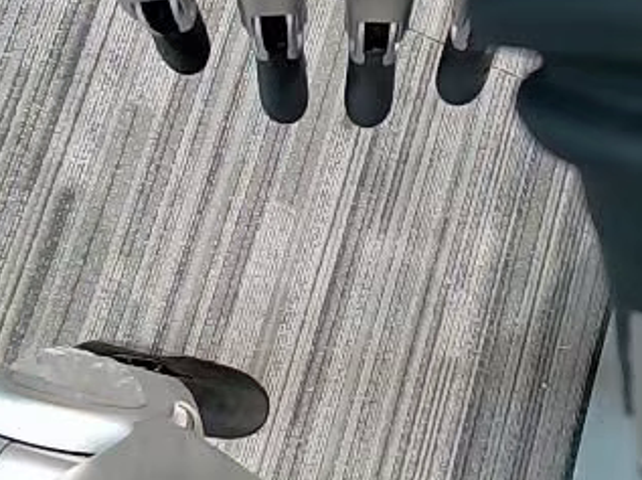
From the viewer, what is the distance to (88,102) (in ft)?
1.945

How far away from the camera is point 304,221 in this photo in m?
0.618

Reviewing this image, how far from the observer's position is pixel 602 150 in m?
0.060

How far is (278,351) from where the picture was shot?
0.596 meters

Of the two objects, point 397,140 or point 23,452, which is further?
point 397,140

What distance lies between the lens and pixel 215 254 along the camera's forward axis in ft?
1.959

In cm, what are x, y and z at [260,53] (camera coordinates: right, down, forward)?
(-1.6, -5.0, 17.4)

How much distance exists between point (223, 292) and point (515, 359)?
0.307 metres

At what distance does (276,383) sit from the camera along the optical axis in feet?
1.941

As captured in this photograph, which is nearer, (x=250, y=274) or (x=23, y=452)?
(x=23, y=452)

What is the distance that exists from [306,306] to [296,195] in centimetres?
10.9

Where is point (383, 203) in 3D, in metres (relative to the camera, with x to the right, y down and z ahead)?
(0.064, -0.037, 0.637)

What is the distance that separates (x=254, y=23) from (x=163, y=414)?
0.204 m

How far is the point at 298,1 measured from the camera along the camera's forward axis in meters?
0.155

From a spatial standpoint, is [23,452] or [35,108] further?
[35,108]

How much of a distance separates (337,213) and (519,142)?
222 millimetres

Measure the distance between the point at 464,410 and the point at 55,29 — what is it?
528mm

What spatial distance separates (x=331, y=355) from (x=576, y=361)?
10.66 inches

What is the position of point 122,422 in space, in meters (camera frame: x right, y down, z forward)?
(-0.086, 0.080, 0.281)

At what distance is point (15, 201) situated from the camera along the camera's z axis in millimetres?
571

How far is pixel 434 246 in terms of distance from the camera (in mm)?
643
